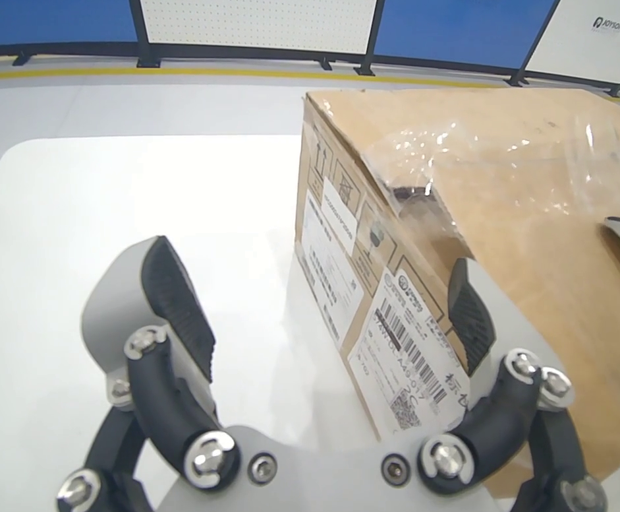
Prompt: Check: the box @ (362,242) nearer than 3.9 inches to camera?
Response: no

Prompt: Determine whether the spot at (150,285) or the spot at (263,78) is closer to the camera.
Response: spot at (150,285)

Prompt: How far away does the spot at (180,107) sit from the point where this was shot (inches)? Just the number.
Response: 68

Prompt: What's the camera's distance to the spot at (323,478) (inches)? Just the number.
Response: 2

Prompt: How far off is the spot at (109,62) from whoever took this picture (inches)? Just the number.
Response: 77

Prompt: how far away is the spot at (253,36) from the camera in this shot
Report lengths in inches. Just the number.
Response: 80

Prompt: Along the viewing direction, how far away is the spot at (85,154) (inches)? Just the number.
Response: 16

